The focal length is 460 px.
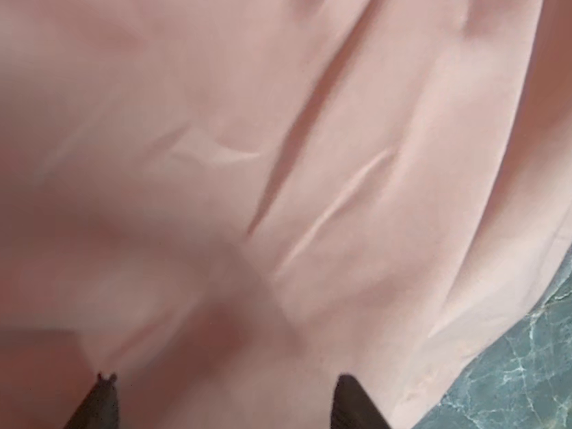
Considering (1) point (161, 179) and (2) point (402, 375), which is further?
(2) point (402, 375)

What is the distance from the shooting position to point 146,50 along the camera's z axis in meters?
0.099

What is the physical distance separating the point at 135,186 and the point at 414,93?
0.074 meters

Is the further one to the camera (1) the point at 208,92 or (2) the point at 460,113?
(2) the point at 460,113

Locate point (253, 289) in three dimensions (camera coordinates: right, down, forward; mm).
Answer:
(-9, 17, 121)

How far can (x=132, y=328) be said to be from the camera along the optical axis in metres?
0.109

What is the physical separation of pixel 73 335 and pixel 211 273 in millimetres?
34

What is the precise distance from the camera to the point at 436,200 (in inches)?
5.17

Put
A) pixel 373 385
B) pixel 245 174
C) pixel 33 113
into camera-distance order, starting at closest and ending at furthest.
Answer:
pixel 33 113, pixel 245 174, pixel 373 385

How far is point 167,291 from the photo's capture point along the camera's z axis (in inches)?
4.42

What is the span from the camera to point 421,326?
14.0 centimetres

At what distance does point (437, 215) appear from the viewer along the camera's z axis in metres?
0.132

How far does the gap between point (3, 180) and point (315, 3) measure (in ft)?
0.268

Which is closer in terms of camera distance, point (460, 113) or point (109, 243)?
point (109, 243)

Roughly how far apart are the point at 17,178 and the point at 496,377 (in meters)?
0.204

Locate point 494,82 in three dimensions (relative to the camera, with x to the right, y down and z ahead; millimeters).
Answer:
(55, -34, 130)

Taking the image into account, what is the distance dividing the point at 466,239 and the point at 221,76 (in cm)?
8.0

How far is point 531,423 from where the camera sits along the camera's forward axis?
0.777ft

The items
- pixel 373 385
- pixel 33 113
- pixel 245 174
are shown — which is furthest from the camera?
pixel 373 385

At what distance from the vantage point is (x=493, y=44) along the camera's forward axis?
127 millimetres

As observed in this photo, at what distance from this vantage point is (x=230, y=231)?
0.116 metres

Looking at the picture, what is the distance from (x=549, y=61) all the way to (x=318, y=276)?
9.0cm

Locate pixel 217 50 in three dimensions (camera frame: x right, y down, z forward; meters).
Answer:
(-0.017, -0.036, 0.104)
